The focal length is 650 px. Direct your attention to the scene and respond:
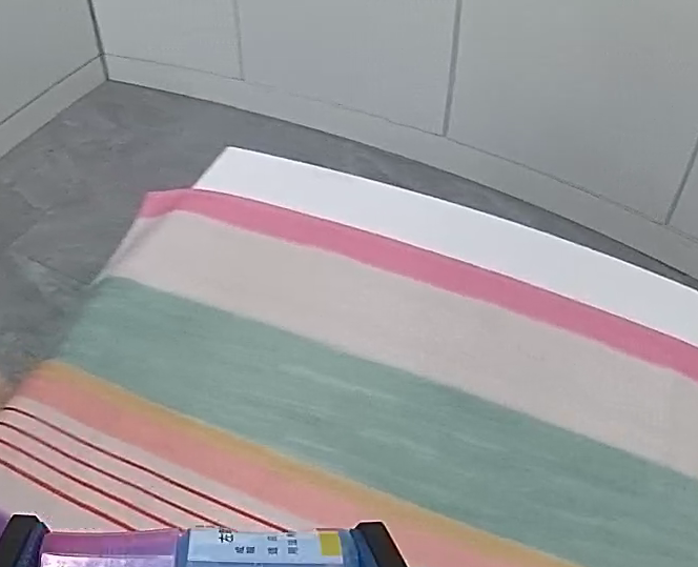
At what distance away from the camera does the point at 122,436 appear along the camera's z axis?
1.191 ft

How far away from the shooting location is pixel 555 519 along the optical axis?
1.142ft

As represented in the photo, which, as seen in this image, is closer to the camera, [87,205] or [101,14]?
[87,205]

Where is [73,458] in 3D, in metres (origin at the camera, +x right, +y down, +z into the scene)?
(-0.162, 0.103, 0.350)

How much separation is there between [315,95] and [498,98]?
1.295 feet

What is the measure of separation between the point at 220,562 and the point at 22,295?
109.9 centimetres

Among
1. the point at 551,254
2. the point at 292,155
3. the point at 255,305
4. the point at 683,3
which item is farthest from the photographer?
the point at 292,155

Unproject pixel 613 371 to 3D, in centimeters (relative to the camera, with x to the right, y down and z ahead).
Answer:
(18.7, 5.5, 42.4)

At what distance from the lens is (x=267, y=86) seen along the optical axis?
54.28 inches

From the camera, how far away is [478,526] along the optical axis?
13.48 inches

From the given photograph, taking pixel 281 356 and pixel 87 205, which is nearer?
pixel 281 356

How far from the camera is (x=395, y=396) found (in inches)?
15.72

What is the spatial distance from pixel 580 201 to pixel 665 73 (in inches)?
12.88

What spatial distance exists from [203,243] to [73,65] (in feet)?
3.982

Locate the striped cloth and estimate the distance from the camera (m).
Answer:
(451, 420), 0.390 m

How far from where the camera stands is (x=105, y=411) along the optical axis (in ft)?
1.226

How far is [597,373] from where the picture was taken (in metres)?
0.421

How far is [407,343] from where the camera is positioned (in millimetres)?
428
